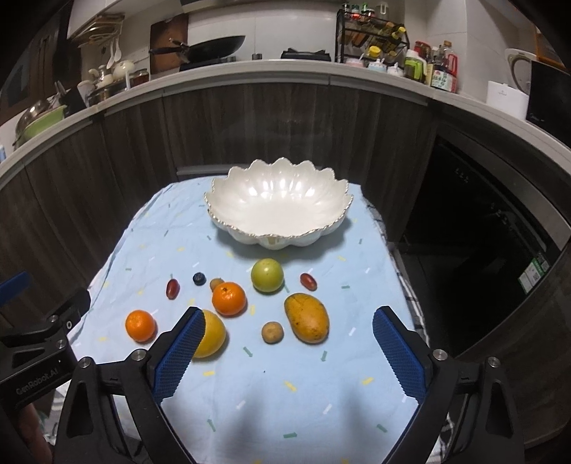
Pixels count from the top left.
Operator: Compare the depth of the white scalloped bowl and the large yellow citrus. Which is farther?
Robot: The white scalloped bowl is the more distant one.
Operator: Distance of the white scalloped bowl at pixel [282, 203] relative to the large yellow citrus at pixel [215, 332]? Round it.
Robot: Somewhere around 33 centimeters.
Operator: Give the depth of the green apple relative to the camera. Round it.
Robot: It's roughly 30 centimeters from the lens.
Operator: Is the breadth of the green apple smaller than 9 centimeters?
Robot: Yes.
